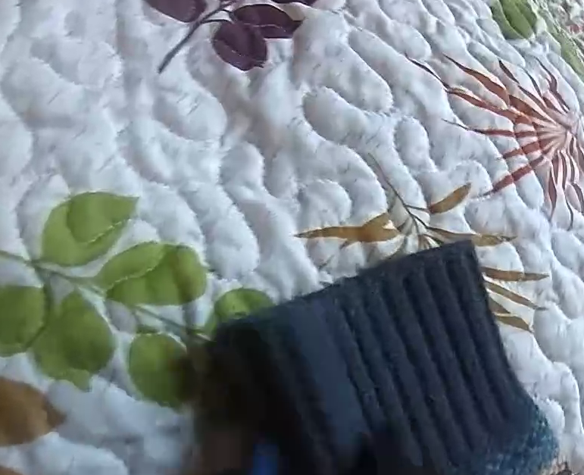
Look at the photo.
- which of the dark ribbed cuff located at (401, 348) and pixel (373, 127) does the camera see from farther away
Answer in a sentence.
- Comparing how far the dark ribbed cuff located at (401, 348) and pixel (373, 127) are from the camera, the farther is pixel (373, 127).
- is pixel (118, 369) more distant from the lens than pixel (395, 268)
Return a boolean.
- false
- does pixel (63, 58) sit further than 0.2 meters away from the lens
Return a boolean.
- false
